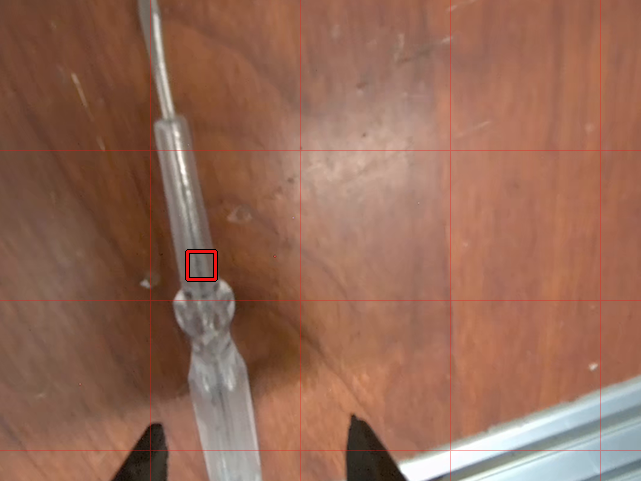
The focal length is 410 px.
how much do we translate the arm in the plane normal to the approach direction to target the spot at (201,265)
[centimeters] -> Left by 1.4 centimetres, up by 3.5 centimetres.
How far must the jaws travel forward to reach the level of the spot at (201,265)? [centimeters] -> Approximately 1.2 centimetres.
